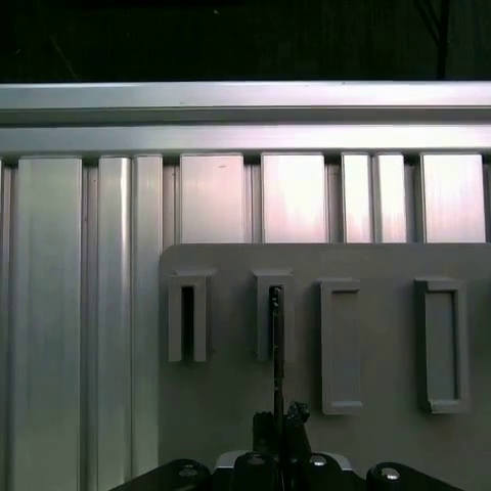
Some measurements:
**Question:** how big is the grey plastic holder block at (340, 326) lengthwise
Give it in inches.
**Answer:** I'd put the grey plastic holder block at (340, 326) at 2.3 in.

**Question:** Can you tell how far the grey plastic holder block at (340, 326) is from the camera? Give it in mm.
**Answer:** Maybe 178 mm.

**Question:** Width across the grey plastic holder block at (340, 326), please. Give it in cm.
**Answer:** Probably around 1.7 cm.

